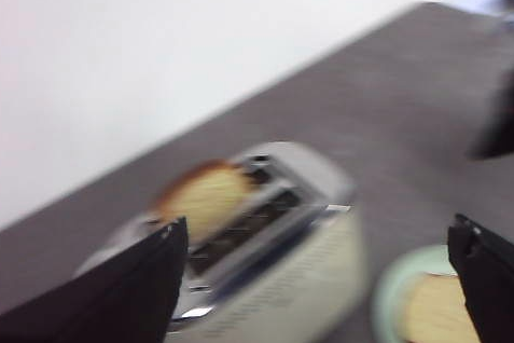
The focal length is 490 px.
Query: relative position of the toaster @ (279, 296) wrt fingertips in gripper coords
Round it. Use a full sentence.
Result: Measured from the fingertips in the gripper frame, the toaster @ (279, 296) lies 2 in left, 10 in down and 12 in forward.
